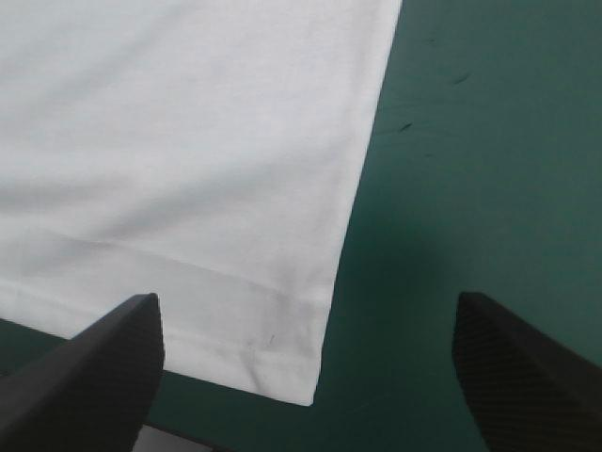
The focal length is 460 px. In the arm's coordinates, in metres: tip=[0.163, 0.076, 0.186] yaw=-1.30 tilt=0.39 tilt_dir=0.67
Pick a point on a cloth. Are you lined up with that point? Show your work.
Cloth: pixel (184, 138)
Going straight down, the gripper lands at: (337, 267)
Gap right in the image ≈ -0.081 m
Gap up in the image ≈ 0.064 m
Image right, in the arm's axes = (cos(yaw), sin(yaw)) = (cos(-1.30), sin(-1.30)) = (0.267, -0.964)
Image up, in the arm's axes = (-sin(yaw), cos(yaw)) = (0.964, 0.267)
Move = gap right × image right + gap up × image up = -0.081 × (0.267, -0.964) + 0.064 × (0.964, 0.267) = (0.040, 0.095) m
New position = tip + move = (0.163, 0.076) + (0.040, 0.095) = (0.203, 0.171) m
Distance to move = √(0.040² + 0.095²) = 0.103 m
Lined up (within 0.02 m)? 0.103 ≥ 0.02, so no
